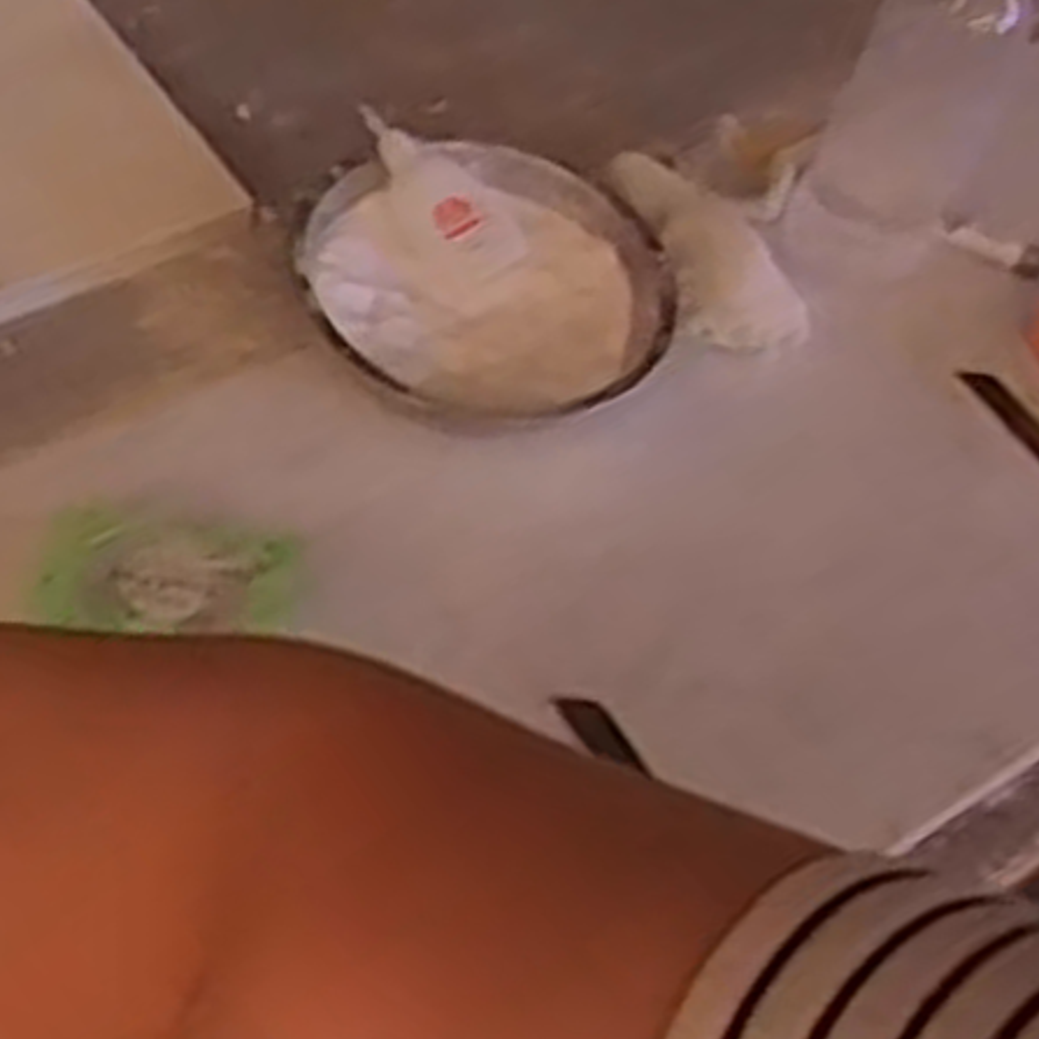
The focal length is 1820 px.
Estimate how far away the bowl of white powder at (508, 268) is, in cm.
81.4
